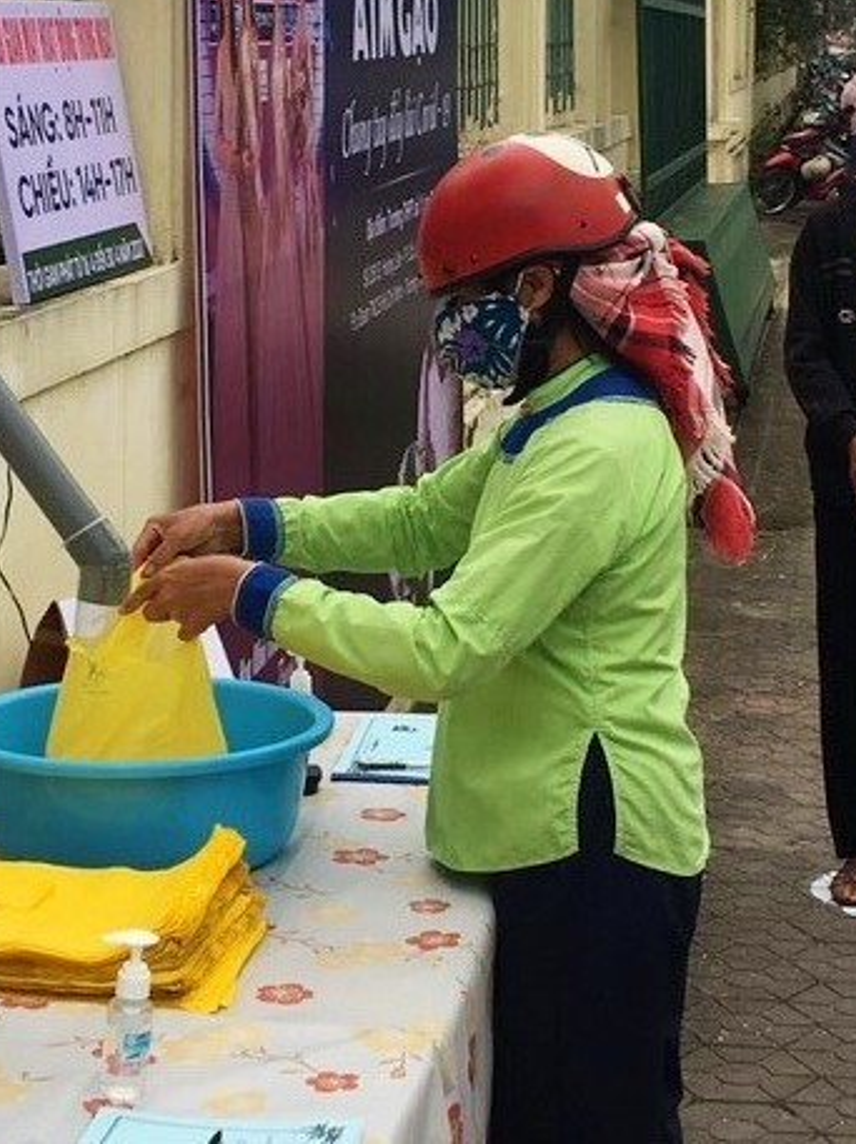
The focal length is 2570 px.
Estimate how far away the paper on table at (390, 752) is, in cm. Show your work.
Edge pixels: (332, 767), (430, 766)
Real size ≈ 16.2 cm
Size in the image = √((430 - 332)² + (767 - 766)²) = 98 px
Distance = focal length · real size / size in the image = 2570 · 16.2 / 98 = 424.8 cm
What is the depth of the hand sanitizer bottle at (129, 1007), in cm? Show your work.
Edge pixels: (132, 928), (126, 1107)
Real size ≈ 19.4 cm
Size in the image = √((132 - 126)² + (1107 - 928)²) = 179 px
Distance = focal length · real size / size in the image = 2570 · 19.4 / 179 = 278.5 cm
